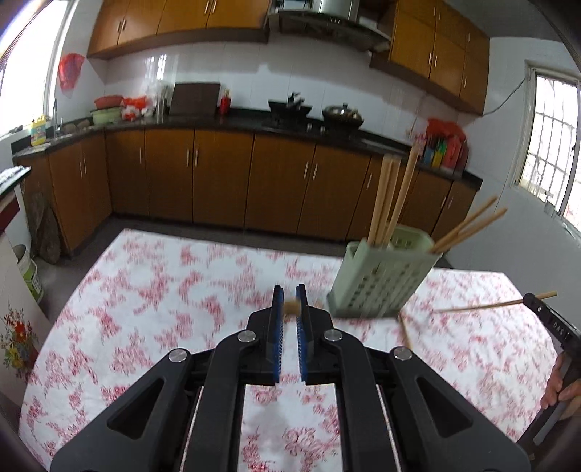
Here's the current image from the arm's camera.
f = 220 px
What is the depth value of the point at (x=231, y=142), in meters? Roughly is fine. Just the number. 1.24
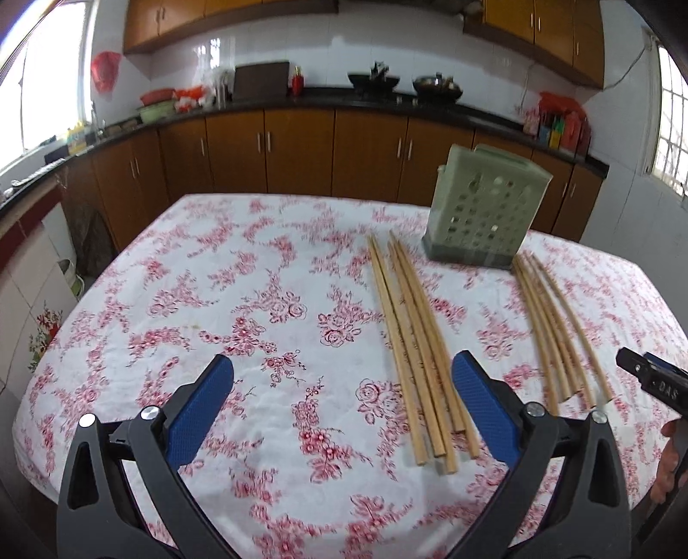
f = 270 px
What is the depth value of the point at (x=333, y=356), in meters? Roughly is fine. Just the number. 0.20
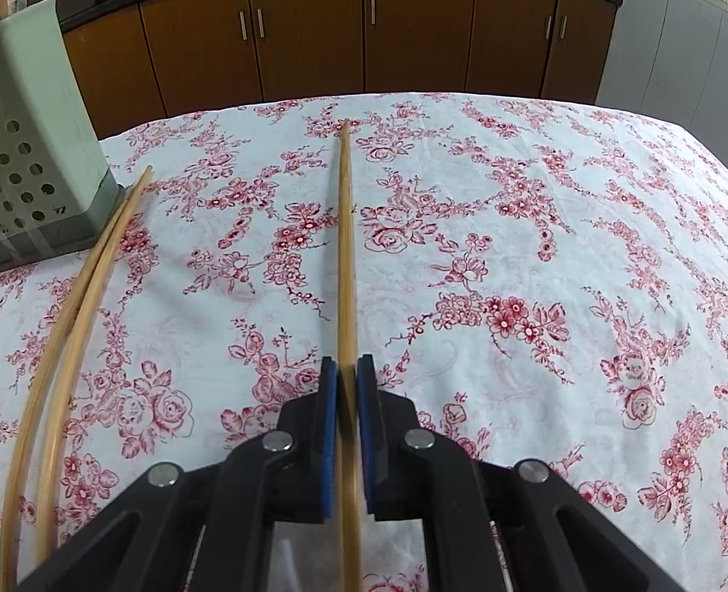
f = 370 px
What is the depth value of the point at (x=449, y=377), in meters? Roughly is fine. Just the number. 0.13
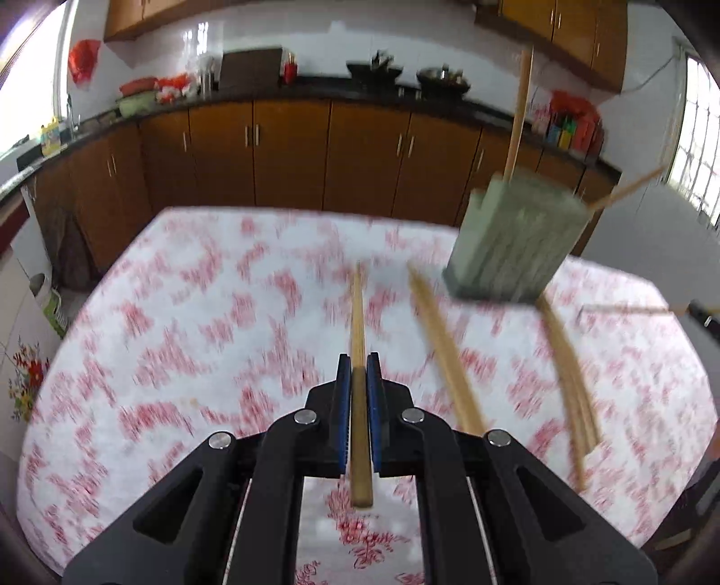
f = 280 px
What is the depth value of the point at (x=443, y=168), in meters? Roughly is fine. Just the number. 1.29
